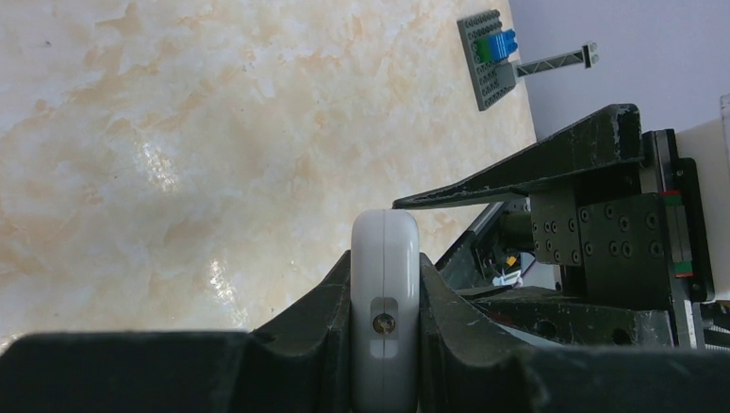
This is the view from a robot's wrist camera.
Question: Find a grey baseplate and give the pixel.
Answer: [489, 84]

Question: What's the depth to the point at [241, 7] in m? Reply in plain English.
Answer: The camera is separated from the point at [241, 7] by 0.308 m.

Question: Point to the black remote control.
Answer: This image doesn't seem to have a black remote control in it.

